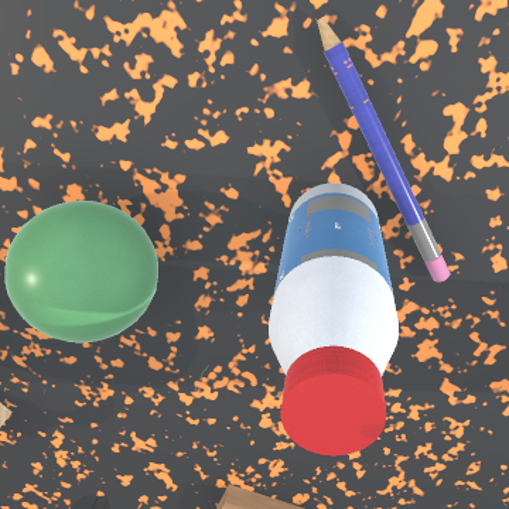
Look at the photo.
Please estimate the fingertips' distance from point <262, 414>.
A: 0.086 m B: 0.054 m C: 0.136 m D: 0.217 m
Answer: D
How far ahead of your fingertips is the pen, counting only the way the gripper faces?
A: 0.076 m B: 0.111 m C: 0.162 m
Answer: C
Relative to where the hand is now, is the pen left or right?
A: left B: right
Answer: B
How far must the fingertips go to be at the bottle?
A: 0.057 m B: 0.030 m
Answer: A
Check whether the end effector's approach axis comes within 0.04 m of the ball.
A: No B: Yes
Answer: A
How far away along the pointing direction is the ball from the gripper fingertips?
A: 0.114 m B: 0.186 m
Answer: A
